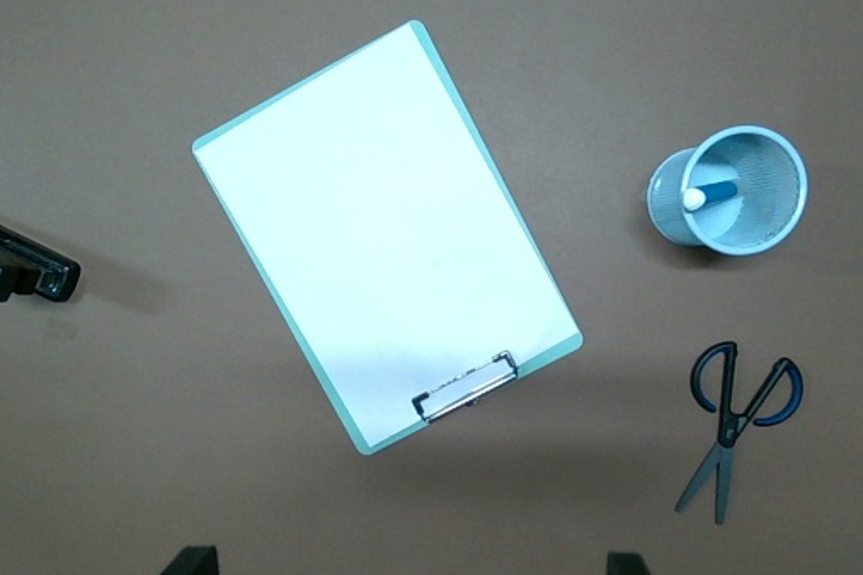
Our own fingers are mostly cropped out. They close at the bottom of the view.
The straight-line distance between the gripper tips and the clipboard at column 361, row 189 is 17.4 inches.
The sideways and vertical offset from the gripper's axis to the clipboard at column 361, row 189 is 2.8 inches to the left and 5.1 inches up.
